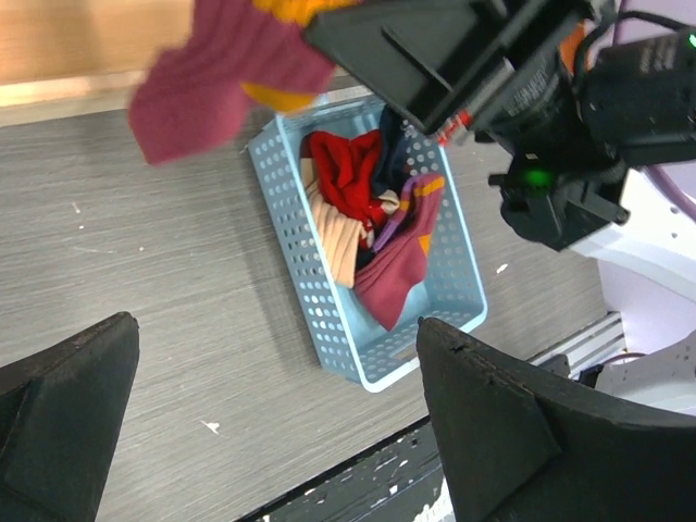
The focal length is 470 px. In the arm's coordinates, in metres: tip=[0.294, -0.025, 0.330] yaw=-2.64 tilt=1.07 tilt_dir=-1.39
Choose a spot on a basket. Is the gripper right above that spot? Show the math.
Basket: pixel (387, 356)
Where the gripper would land: (107, 319)
Offset right in the image ~ 0.288 m
Offset up in the image ~ -0.041 m
Image right, in the arm's axes = (cos(yaw), sin(yaw)) = (cos(-2.64), sin(-2.64)) = (-0.877, -0.481)
Image up, in the arm's axes = (-sin(yaw), cos(yaw)) = (0.481, -0.877)
Move = offset right * image right + offset up * image up = 0.288 * (-0.877, -0.481) + (-0.041) * (0.481, -0.877) = (-0.272, -0.103) m
New position = tip + move = (0.294, -0.025) + (-0.272, -0.103) = (0.022, -0.128) m
Distance to move = sqrt((-0.272)**2 + (-0.103)**2) = 0.291 m
Lined up (within 0.02 m)? 0.291 >= 0.02, so no
